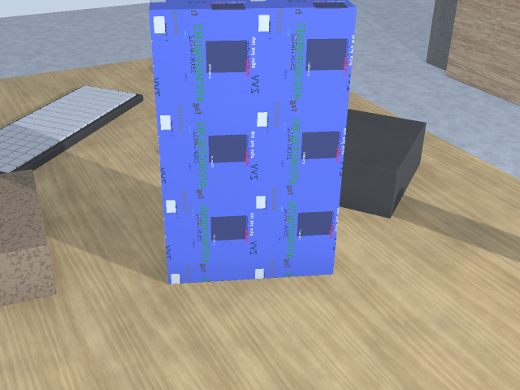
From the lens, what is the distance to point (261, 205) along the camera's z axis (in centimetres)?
65.2

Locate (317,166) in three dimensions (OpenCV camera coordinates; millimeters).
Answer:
(58, -29, 638)

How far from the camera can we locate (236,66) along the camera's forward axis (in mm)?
576

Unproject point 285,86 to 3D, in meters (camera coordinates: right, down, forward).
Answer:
(0.024, -0.102, 0.592)

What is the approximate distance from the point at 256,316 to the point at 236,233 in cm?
8.9

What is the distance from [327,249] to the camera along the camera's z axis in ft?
2.264

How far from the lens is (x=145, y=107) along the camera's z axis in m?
1.142

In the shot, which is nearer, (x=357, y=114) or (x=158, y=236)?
(x=158, y=236)

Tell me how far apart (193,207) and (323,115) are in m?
0.162

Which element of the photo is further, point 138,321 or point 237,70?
point 138,321

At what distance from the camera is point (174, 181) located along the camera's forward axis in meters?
0.627

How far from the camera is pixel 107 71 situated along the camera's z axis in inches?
51.74

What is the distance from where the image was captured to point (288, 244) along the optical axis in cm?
68.1

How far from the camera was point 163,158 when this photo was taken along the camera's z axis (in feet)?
2.012

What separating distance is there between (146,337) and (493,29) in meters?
3.233

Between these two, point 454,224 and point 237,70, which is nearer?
point 237,70

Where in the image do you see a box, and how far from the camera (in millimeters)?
(251, 134), 612 millimeters

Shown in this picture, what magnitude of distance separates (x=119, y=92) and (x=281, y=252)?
23.99 inches
